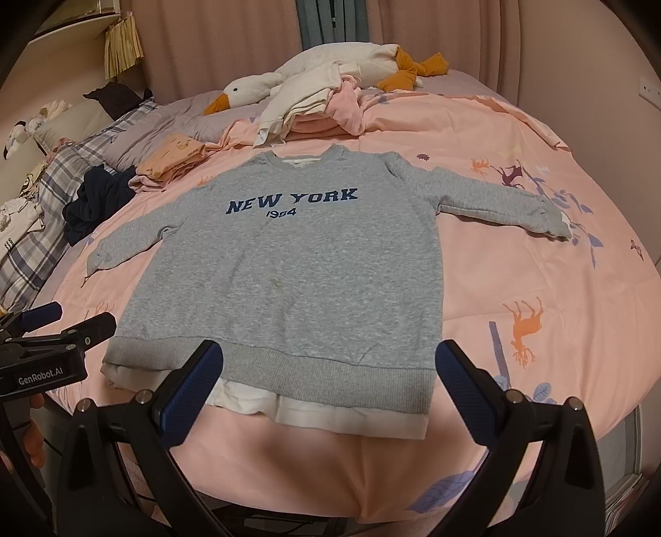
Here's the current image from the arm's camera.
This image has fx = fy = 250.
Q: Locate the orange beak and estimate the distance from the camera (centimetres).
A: x=217, y=104, 74.6 centimetres
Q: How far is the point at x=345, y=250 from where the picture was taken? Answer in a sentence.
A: It's about 30.4 centimetres away.
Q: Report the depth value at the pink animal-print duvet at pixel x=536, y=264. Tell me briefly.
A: Maybe 25.7 centimetres.
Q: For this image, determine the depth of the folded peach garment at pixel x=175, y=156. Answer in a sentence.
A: The folded peach garment at pixel x=175, y=156 sits about 51.9 centimetres away.
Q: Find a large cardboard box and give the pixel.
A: No large cardboard box in view, so I can't say.
